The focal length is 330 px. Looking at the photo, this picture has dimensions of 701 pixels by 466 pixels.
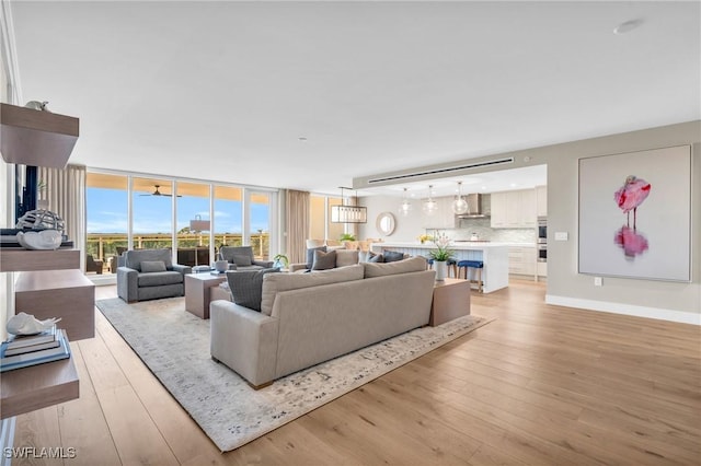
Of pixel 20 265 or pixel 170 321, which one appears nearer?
pixel 20 265

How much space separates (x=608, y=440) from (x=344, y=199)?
10802 mm

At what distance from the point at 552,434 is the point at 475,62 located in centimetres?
262

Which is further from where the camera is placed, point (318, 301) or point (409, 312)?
point (409, 312)

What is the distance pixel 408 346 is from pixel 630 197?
149 inches

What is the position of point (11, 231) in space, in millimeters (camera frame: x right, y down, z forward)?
(-1192, -6, 1146)

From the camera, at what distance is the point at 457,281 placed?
4.35m

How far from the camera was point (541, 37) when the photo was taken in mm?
2266

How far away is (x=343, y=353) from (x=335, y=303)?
511 mm

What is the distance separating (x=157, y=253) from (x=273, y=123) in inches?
132

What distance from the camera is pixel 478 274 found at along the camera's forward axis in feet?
20.5

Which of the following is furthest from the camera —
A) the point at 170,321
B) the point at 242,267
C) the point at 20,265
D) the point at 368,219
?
the point at 368,219

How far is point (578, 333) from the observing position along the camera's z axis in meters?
3.71

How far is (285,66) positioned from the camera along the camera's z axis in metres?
2.64

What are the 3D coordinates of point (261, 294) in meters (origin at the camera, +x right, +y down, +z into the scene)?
(-0.70, 0.48, 2.55)

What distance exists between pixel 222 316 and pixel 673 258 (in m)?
5.33

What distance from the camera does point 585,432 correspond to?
1899 mm

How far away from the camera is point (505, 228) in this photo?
878cm

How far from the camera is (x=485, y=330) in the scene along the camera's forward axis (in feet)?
12.4

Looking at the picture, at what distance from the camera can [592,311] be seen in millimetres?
4719

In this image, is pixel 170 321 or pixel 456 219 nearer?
pixel 170 321

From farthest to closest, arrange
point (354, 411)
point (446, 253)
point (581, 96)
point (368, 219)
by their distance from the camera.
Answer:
point (368, 219) → point (446, 253) → point (581, 96) → point (354, 411)

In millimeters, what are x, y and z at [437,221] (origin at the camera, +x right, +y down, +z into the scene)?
(2677, -354, 10023)
